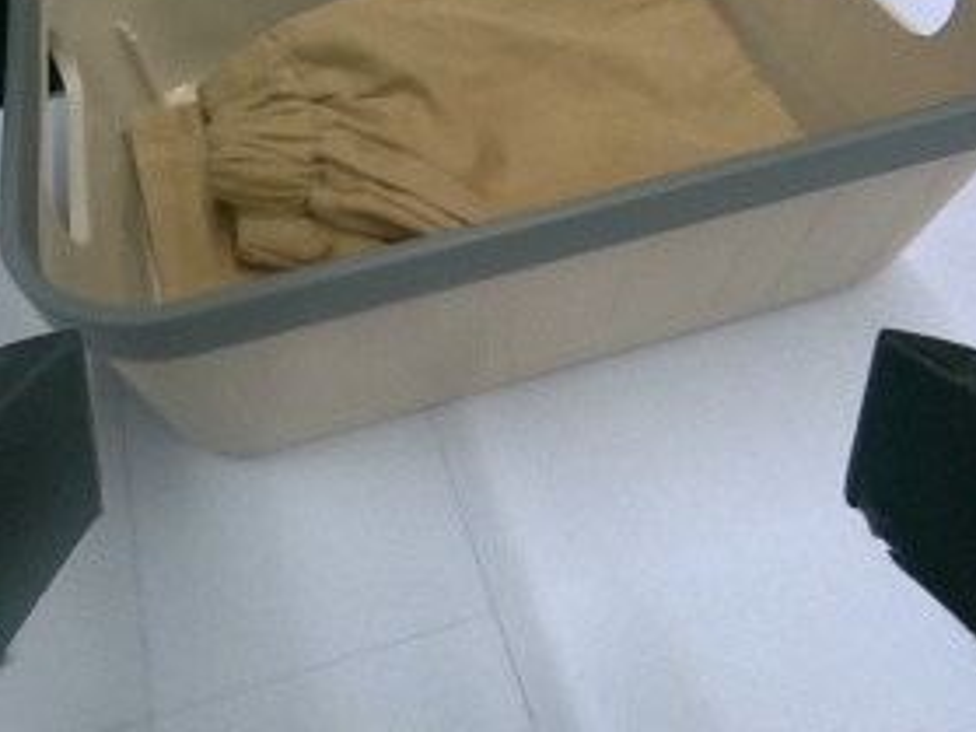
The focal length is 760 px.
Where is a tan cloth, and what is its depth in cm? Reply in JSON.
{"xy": [529, 78], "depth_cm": 27.0}
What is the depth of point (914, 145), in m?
0.17
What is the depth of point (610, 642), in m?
0.19
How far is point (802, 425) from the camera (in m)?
0.22
